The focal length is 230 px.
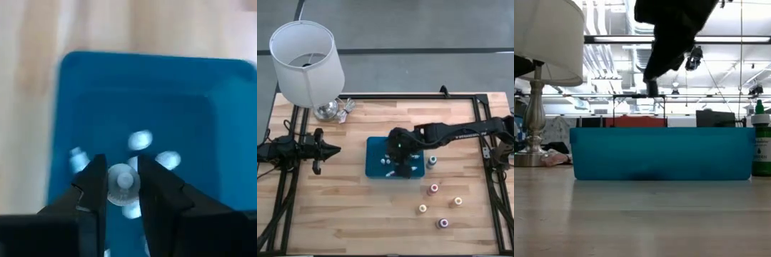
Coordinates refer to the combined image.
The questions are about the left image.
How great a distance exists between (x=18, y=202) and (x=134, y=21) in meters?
0.26

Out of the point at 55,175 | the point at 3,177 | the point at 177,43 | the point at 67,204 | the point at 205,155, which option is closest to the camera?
the point at 67,204

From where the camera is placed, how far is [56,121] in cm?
20.0

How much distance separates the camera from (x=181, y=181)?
0.08 meters

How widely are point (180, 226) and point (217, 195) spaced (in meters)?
0.22

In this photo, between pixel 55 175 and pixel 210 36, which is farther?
pixel 210 36

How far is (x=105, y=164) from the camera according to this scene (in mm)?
92

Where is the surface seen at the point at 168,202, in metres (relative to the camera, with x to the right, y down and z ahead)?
(0.011, 0.021, 0.066)

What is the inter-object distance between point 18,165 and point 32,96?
0.08m

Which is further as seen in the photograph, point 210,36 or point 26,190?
point 210,36

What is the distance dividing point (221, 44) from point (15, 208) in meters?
0.31

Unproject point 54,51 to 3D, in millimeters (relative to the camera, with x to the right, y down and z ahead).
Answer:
(-90, -94, 273)

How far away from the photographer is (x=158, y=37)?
11.54 inches

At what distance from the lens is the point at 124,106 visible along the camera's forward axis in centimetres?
26.7

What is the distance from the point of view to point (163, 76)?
0.825 feet

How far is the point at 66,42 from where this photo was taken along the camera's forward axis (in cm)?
27.7

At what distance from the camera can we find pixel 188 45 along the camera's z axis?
0.970ft
